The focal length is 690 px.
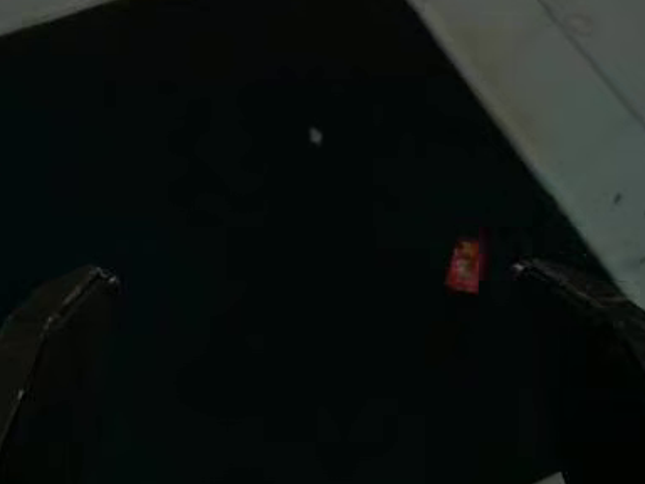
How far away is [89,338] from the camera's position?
0.309ft

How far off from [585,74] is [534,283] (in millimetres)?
1051

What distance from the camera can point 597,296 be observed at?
3.66 inches

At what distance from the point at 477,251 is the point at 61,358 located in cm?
87.0

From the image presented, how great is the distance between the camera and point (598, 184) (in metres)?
0.97

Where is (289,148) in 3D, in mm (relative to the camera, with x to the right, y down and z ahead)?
(-48, -133, 970)

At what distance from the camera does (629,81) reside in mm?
1053

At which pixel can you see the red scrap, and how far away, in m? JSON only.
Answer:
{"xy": [466, 264], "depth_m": 0.911}

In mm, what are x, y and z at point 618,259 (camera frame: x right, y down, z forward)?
(384, 22, 926)

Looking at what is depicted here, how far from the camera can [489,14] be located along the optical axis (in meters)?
1.11

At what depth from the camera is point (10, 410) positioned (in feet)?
0.23

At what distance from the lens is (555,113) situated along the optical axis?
3.351ft

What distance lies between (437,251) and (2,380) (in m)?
0.86

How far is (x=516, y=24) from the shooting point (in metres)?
1.10
